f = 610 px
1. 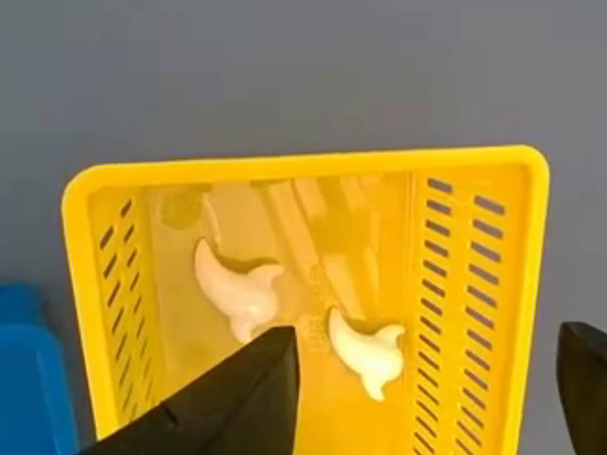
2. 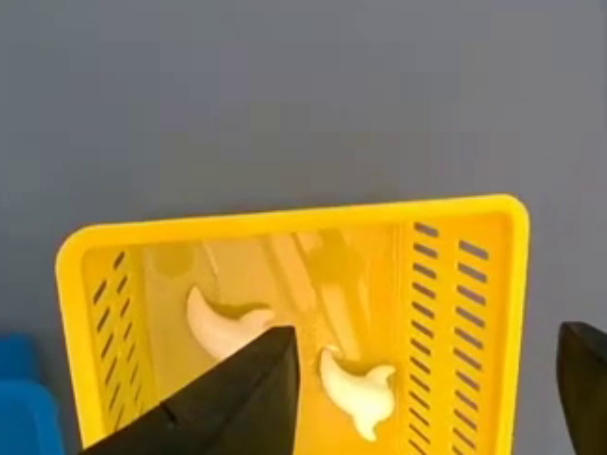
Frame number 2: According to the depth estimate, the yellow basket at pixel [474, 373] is 180 mm from the camera.
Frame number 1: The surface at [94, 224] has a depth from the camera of 133 mm.
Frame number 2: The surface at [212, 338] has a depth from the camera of 196 mm.
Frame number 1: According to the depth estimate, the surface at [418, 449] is 225 mm from the camera.
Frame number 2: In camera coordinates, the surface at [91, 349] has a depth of 136 mm.
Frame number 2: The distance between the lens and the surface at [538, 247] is 226 mm.
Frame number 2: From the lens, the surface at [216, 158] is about 190 mm away.
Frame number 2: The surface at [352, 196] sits 203 mm from the camera.
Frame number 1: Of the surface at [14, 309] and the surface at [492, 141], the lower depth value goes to the surface at [14, 309].
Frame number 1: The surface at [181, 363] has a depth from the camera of 203 mm.
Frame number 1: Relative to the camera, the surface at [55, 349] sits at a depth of 135 mm.
